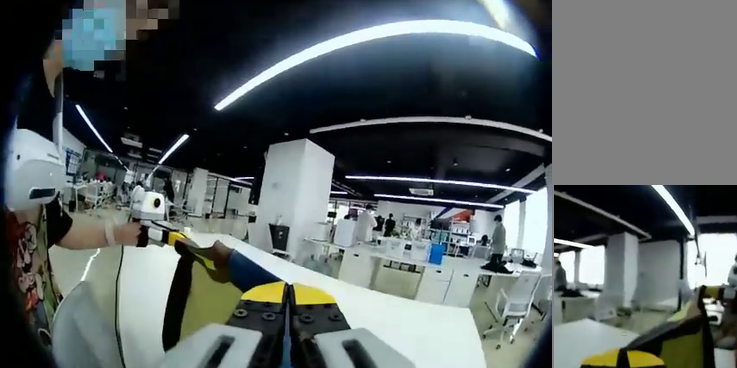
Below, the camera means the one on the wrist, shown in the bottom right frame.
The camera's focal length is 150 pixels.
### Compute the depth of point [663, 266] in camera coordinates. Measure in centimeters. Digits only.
504

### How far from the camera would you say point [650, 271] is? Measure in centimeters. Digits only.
518

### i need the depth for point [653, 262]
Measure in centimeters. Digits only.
520

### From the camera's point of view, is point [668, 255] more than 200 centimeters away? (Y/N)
Y

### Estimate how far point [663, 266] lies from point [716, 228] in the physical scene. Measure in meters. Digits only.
2.21

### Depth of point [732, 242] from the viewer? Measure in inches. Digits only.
165

